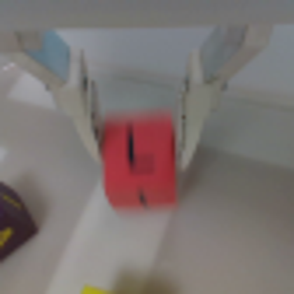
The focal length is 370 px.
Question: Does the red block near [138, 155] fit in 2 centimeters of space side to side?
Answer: No.

